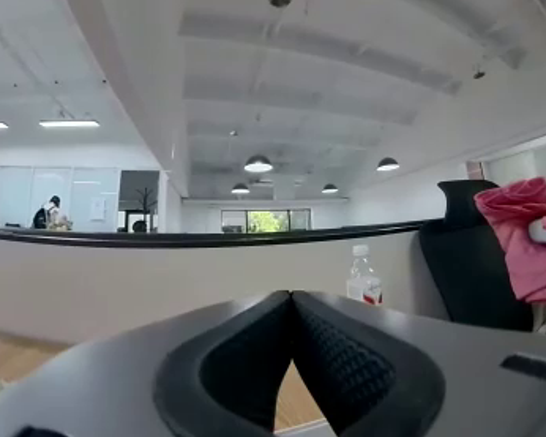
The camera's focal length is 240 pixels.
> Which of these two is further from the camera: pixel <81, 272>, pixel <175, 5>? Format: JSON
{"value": "pixel <175, 5>"}
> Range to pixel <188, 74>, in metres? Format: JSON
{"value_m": 3.26}
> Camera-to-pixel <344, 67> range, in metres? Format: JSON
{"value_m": 3.23}
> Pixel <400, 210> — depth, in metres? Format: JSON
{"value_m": 5.11}
